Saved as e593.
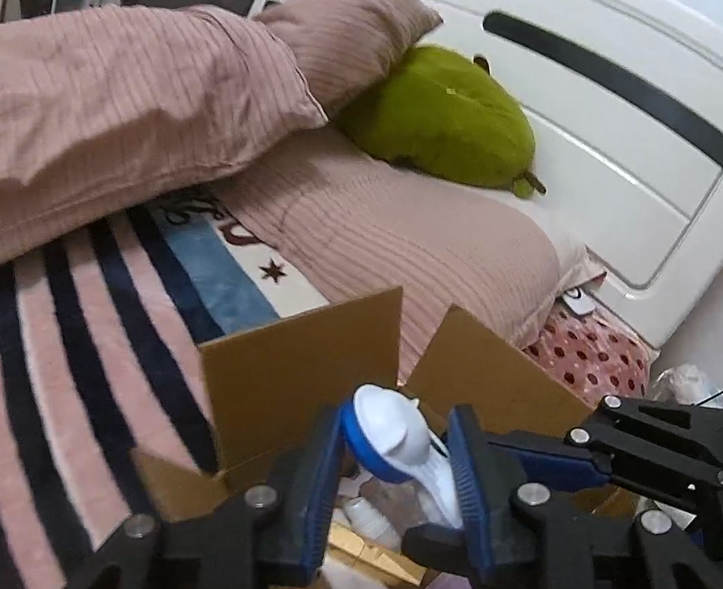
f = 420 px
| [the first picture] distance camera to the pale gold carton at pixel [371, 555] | 236 mm |
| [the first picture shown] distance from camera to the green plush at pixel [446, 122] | 587 mm |
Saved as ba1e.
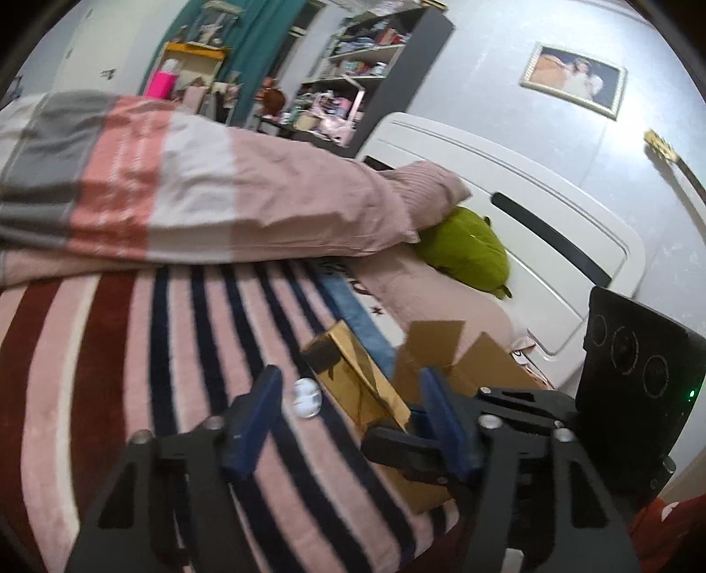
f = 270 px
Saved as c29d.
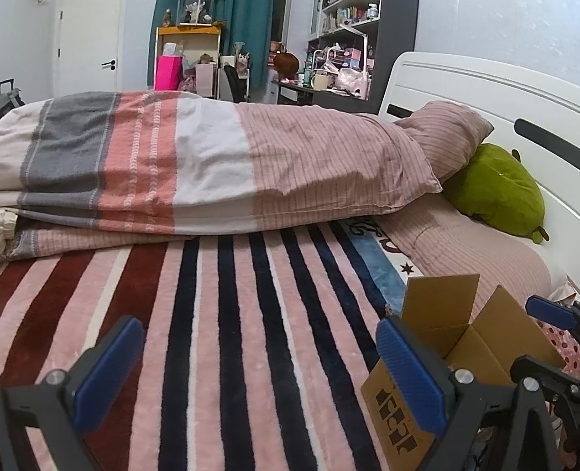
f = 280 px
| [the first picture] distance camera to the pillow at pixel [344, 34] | 492 mm |
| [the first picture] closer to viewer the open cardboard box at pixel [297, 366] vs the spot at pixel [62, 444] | the open cardboard box at pixel [297, 366] |
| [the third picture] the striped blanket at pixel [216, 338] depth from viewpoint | 367 mm |
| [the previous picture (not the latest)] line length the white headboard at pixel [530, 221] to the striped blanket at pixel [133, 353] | 1075 mm |
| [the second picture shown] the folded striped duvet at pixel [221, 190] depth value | 430 mm |
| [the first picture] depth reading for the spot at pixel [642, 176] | 558 mm |
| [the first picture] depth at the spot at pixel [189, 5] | 1032 mm |
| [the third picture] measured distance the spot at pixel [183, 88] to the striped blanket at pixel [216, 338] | 2503 mm |
